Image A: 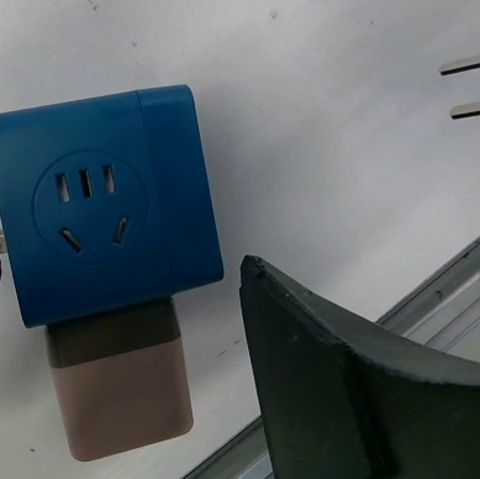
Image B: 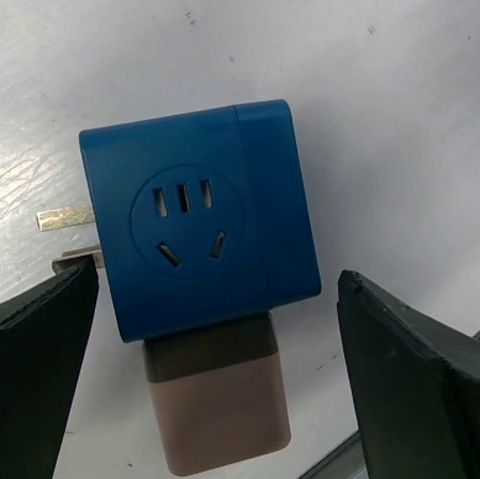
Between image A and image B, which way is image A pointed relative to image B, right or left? Right
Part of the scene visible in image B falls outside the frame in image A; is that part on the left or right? Left
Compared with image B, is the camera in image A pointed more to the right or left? Right
